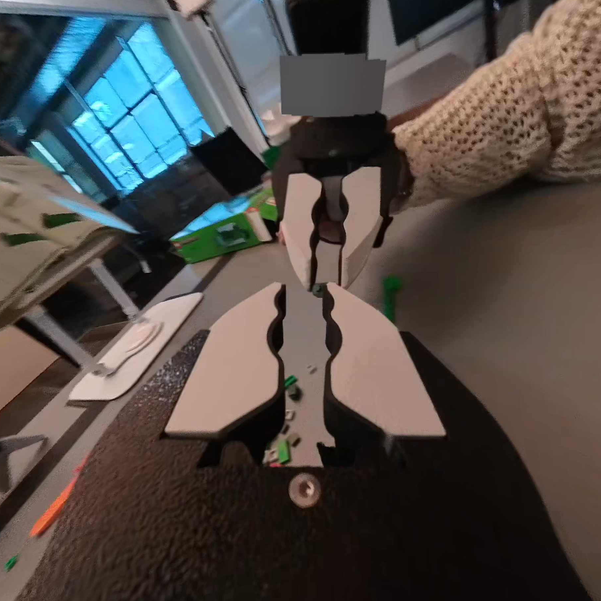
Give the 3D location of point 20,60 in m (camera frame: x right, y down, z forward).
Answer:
(-3.518, -3.021, 3.439)

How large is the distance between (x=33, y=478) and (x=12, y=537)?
70 mm

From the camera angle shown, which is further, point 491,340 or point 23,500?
point 23,500

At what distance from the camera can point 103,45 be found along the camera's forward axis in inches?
150.77

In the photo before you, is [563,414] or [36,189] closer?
[563,414]

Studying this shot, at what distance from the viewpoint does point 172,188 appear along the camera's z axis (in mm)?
3871

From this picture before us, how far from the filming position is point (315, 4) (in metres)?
0.140

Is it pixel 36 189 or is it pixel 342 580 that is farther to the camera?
pixel 36 189

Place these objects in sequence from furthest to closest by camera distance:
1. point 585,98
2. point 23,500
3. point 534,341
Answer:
point 23,500 > point 585,98 > point 534,341

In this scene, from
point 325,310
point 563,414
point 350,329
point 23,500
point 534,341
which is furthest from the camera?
point 23,500

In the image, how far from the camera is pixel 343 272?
6.83 inches

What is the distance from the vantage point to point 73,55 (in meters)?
3.673

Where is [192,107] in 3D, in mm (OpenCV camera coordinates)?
(-1721, -3081, 4317)

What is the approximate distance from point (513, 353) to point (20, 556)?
440 mm

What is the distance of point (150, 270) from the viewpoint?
319.0 centimetres

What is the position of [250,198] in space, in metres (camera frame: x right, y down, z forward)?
(-0.112, -0.232, 0.611)

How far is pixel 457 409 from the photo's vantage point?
68mm

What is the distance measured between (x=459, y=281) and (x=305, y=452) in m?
0.202

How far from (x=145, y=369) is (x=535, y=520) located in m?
0.434

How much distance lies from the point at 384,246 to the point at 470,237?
0.321ft

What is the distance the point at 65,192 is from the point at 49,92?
5.678m

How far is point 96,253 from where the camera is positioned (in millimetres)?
423

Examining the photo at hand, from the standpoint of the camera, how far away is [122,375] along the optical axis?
1.312 feet
